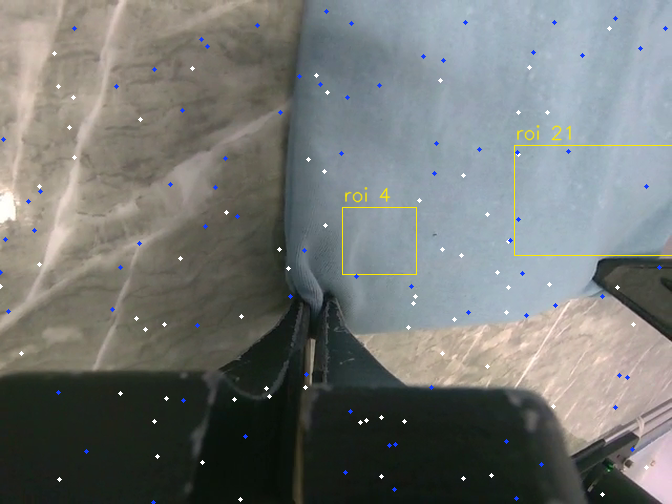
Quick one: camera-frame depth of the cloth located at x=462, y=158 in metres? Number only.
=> 0.155
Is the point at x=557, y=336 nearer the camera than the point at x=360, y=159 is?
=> No
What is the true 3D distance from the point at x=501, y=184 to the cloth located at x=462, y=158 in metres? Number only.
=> 0.027
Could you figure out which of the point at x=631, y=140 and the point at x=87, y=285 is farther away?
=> point at x=631, y=140
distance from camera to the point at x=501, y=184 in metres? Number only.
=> 0.170
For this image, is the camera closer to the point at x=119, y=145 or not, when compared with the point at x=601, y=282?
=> Yes
